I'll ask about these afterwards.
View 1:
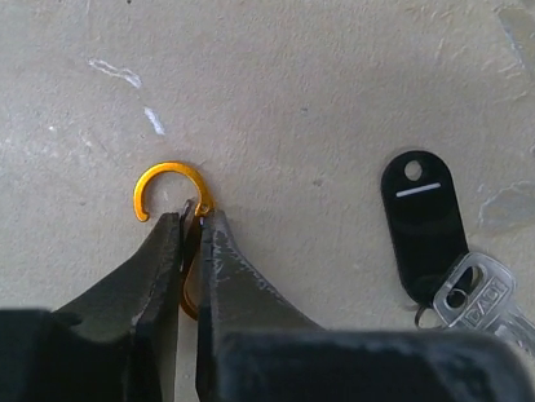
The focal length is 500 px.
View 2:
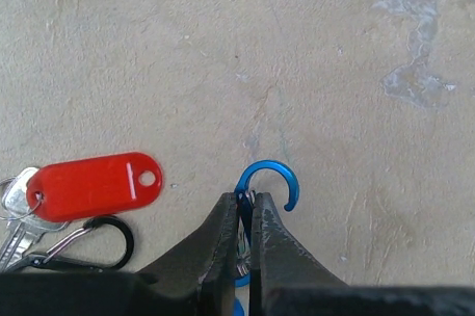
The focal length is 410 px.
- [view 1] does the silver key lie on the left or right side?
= right
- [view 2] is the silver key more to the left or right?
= left
